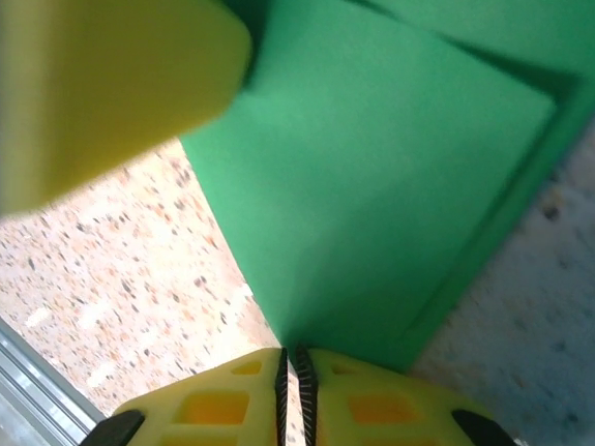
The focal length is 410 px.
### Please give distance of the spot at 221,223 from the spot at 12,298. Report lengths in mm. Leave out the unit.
149

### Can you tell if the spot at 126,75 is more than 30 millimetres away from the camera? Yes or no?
Yes

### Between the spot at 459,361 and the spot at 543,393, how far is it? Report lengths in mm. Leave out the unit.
13

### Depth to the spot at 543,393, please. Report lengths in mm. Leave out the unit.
67

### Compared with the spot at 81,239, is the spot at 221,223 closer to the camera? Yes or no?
Yes

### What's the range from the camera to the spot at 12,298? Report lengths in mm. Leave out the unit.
179

